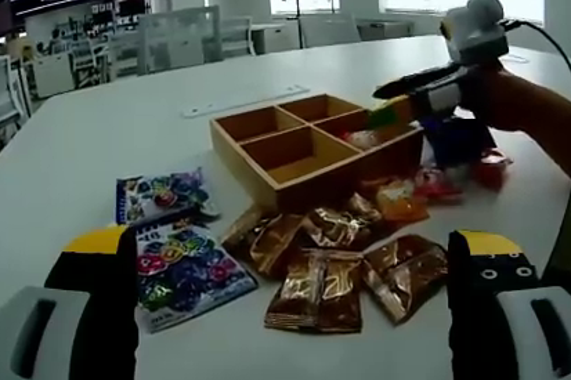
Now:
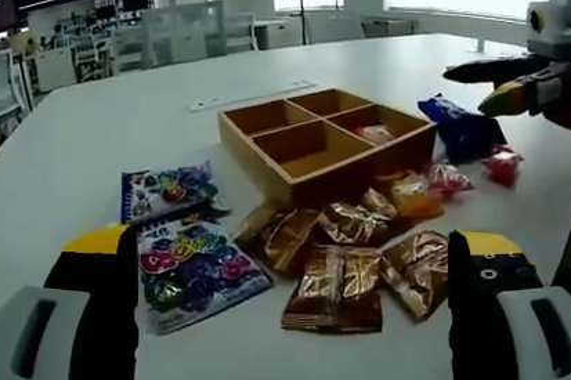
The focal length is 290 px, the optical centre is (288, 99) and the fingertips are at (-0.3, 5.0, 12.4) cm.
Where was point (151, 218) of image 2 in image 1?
[144, 222]
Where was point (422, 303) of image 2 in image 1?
[400, 306]
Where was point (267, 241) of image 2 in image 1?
[252, 244]
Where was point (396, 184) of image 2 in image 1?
[381, 189]
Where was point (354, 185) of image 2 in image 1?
[339, 191]
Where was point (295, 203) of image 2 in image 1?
[280, 208]
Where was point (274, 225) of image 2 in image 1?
[259, 230]
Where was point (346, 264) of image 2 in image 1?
[327, 267]
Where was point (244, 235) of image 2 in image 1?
[231, 239]
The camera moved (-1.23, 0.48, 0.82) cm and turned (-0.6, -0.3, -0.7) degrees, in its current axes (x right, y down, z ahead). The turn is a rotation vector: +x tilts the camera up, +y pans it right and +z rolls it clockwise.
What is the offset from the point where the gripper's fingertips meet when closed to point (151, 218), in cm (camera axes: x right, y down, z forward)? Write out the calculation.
Same point in image 1: (144, 222)
Lens distortion: too large to triangulate
Estimated depth: about 22.0 cm
Right of the camera: about -12.1 cm
Down from the camera: about 10.5 cm
From the fingertips = (right, down, depth) - fingertips = (-12.1, 10.5, 22.0) - (-0.3, 5.0, 12.4) = (-11.8, 5.5, 9.6) cm
Would the fingertips close on that exact spot? no
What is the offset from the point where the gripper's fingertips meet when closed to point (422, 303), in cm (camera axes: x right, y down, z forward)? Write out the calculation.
Same point in image 1: (400, 306)
Lens distortion: too large to triangulate
Estimated depth: about 13.6 cm
Right of the camera: about 8.5 cm
Down from the camera: about 13.0 cm
From the fingertips = (right, down, depth) - fingertips = (8.5, 13.0, 13.6) - (-0.3, 5.0, 12.4) = (8.8, 8.0, 1.2) cm
Would the fingertips close on that exact spot? no
